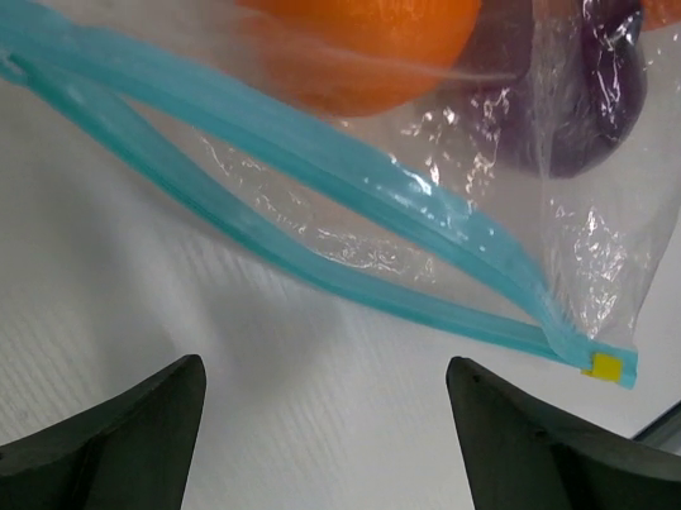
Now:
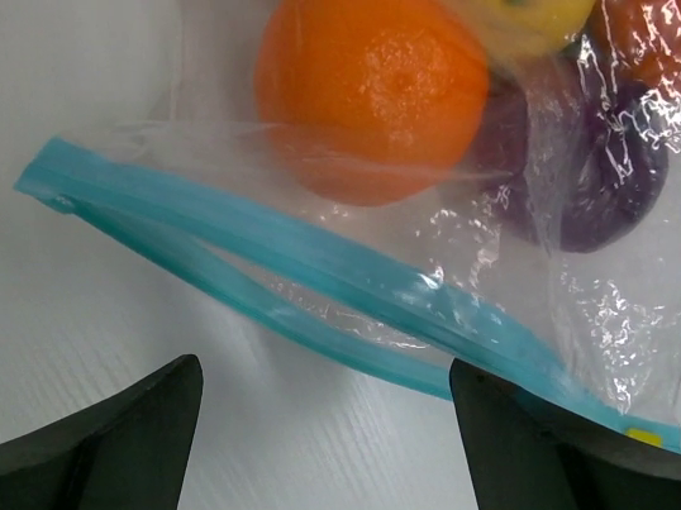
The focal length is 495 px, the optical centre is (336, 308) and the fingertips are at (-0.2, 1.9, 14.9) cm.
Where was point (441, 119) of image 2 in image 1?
[440, 11]
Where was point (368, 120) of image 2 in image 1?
[366, 8]
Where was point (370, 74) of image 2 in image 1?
out of view
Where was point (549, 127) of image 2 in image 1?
[551, 35]
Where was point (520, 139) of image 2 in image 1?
[525, 41]
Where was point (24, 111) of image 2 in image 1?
out of view
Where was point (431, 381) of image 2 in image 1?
[407, 306]
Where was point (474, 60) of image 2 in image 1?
out of view
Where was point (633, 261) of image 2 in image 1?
[611, 186]
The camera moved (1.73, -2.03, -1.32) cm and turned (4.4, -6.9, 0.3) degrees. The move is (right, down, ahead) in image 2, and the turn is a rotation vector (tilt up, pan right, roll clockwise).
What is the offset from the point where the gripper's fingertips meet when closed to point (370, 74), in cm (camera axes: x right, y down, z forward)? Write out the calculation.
In image 1: out of view, so can't triangulate
Depth ≈ 14.2 cm
Right of the camera = (x - centre x) · depth / focal length = (370 - 336) · 14.2 / 495 = 1.0 cm
Down from the camera = (y - centre y) · depth / focal length = (74 - 308) · 14.2 / 495 = -6.7 cm
Offset = (right, down, depth) - fingertips = (1.0, -6.7, 14.2) - (-0.2, 1.9, 14.9) = (1.2, -8.6, -0.7) cm
Would closing now pinch that exact spot? no
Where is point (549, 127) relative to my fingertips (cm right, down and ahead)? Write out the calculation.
In image 1: (551, 35)
Lens distortion: small
With the camera's turn undone = (551, 35) rotated by (-4.4, 6.9, -0.3) degrees = (614, 67)
Parallax in x = 614 - 549 = 65 px
Pixels from centre = 614 - 336 = 278 px
Depth = (focal length · move right - pixels from centre · move ahead) / parallax = (495 · 1.73 - 278 · (-1.32)) / 65 = (856.35 - (-366.96)) / 65 = 1223.31 / 65 = 18.8 cm
Right of the camera ≈ 8.2 cm
Down from the camera ≈ -7.0 cm
Offset = (right, down, depth) - fingertips = (8.2, -7.0, 18.8) - (-0.2, 1.9, 14.9) = (8.4, -8.9, 3.9) cm
Would closing now pinch that exact spot? no
